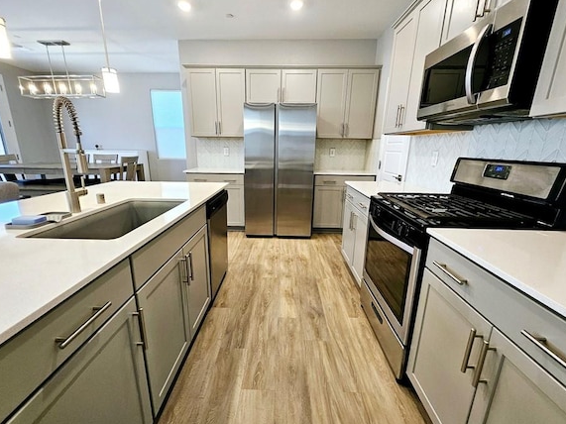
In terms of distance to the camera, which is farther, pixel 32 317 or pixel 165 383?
pixel 165 383

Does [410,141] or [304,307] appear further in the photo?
[410,141]

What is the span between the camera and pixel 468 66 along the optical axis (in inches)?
48.1

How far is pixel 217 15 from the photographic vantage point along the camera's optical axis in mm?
3022

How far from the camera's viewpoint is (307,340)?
5.80 feet

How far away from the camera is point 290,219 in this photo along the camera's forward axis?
11.9 ft

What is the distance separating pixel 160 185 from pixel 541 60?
2393mm

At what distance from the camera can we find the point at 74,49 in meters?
4.39

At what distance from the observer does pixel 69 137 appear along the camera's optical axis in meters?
6.88

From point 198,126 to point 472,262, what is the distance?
3.73 metres

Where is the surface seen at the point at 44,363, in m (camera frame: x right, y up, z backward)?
(-0.56, -0.35, -0.58)

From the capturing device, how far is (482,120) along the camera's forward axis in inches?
59.9

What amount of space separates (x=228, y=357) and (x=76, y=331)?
1.14 meters

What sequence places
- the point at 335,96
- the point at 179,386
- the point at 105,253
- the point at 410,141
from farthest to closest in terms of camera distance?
1. the point at 335,96
2. the point at 410,141
3. the point at 179,386
4. the point at 105,253

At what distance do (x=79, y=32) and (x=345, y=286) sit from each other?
5.04 metres

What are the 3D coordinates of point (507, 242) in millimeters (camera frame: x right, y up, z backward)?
(867, -117, -1000)

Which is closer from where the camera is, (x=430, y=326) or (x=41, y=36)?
(x=430, y=326)

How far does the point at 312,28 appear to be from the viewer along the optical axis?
330 centimetres

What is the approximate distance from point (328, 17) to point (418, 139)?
1.87m

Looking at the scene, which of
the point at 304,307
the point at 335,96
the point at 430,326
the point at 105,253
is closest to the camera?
the point at 105,253

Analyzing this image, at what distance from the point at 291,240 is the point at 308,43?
2.86 meters

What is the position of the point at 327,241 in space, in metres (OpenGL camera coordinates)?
(0.63, -0.42, -3.60)

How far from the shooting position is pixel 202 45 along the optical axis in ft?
12.3
